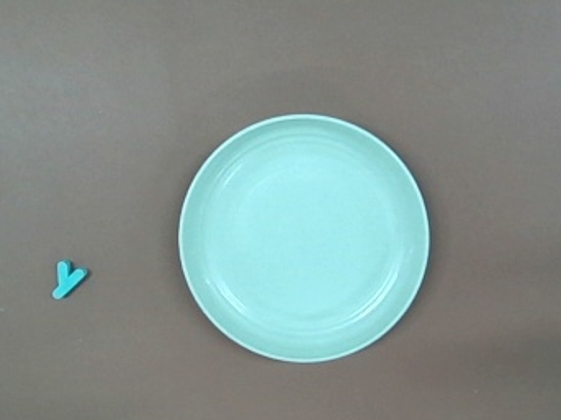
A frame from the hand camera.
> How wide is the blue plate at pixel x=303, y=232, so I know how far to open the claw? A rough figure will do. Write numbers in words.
one hundred ninety-eight millimetres
